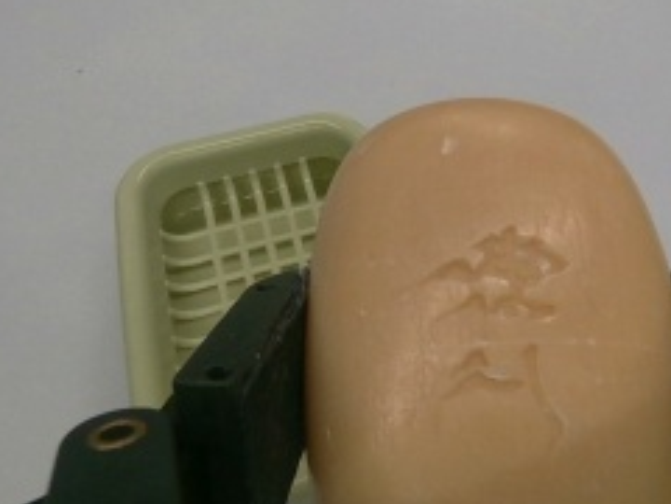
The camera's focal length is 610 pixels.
If I'm looking through this camera, how far away is the spot at pixel x=244, y=435? (Unit: m)
=> 0.069 m
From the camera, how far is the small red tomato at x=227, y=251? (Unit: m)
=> can't see any small red tomato
Find the dish. Give the pixel, then the depth in m.
=> x=233, y=222, 0.209 m
Find the soap and give the pixel.
=> x=504, y=362
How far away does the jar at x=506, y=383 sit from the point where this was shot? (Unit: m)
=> not in view
